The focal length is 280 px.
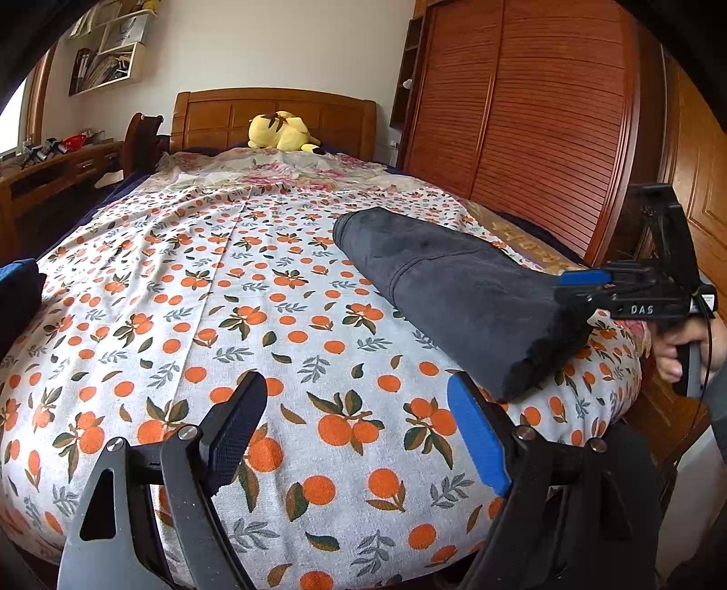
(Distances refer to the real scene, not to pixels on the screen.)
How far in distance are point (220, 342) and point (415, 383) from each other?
0.182 m

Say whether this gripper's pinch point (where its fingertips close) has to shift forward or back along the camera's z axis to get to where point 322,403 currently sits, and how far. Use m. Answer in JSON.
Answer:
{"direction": "forward", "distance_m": 0.073}

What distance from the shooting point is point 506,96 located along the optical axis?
31.96 inches

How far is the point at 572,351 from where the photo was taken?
10.32 inches

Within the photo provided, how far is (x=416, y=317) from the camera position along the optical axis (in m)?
0.297

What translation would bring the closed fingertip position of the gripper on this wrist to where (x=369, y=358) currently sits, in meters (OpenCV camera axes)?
(0.012, 0.014, 0.125)

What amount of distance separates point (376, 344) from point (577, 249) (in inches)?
33.62

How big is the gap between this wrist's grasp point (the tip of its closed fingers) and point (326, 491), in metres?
0.082

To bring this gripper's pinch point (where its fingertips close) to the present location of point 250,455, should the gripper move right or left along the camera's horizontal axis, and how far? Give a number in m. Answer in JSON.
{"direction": "left", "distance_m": 0.068}

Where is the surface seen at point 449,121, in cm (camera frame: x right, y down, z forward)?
(48.4, -96.0, 117.8)

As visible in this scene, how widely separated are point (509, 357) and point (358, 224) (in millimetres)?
288

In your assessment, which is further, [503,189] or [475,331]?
[503,189]

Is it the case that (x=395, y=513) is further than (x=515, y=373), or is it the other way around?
(x=515, y=373)

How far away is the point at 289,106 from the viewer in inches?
57.26

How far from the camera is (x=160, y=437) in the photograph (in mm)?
141

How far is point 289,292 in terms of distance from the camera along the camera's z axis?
33.5 cm

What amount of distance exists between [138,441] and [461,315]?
0.291m

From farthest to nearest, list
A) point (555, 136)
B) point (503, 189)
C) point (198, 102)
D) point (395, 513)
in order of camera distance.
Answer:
point (198, 102)
point (503, 189)
point (555, 136)
point (395, 513)

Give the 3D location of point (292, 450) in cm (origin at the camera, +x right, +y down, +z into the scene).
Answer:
(-4.2, 9.5, 16.3)

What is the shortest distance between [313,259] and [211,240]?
0.632ft

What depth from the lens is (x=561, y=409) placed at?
0.694 ft

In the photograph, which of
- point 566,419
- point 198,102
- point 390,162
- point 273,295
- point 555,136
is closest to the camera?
point 566,419

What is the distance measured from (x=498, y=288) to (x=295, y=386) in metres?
0.216

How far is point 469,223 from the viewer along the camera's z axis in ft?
2.451

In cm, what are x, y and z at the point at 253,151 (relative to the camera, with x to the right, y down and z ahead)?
(-58.0, -86.5, 133.0)

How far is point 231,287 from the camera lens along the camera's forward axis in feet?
1.072
